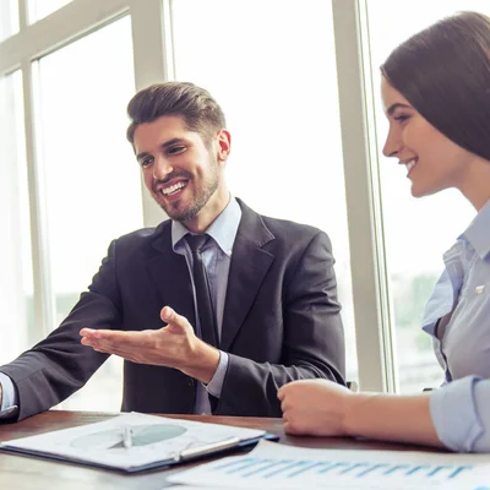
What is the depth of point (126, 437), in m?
1.100
